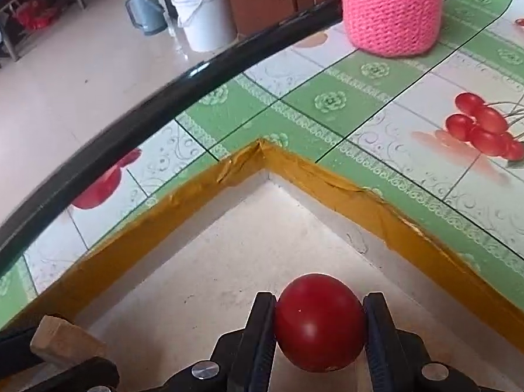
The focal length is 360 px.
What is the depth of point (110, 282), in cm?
14.7
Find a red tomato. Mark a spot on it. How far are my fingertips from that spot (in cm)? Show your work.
Where the fingertips would meet: at (318, 308), depth ~ 12.9 cm
Red tomato: at (320, 330), depth ~ 10.1 cm
Forward = object depth - fingertip depth = 10.1 - 12.9 = -2.8 cm
Right of the fingertips ~ 0.0 cm
Down from the fingertips ~ -0.1 cm
Distance = sqrt(forward**2 + right**2 + down**2) = sqrt((-2.8)**2 + 0.0**2 + (-0.1)**2) = 2.8 cm
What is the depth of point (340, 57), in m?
0.255
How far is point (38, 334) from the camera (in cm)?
9.6
